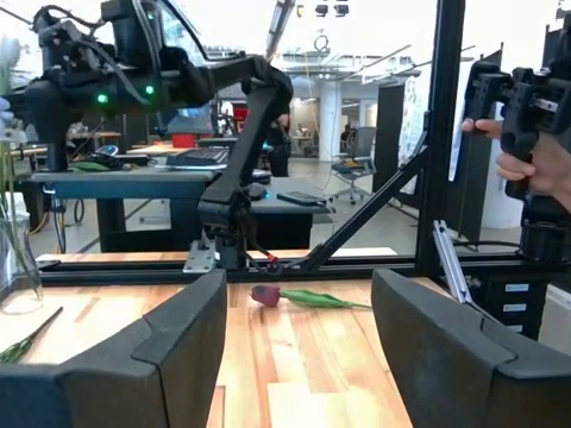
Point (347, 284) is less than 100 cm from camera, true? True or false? true
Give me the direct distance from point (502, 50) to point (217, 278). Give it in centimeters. roughly 394.4 cm
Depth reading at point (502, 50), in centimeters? roughly 330.4 cm
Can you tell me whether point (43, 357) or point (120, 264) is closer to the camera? point (43, 357)
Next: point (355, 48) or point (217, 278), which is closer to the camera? point (217, 278)
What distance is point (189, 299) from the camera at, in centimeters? roughly 8.3 cm
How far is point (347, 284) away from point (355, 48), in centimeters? roughly 463.0 cm
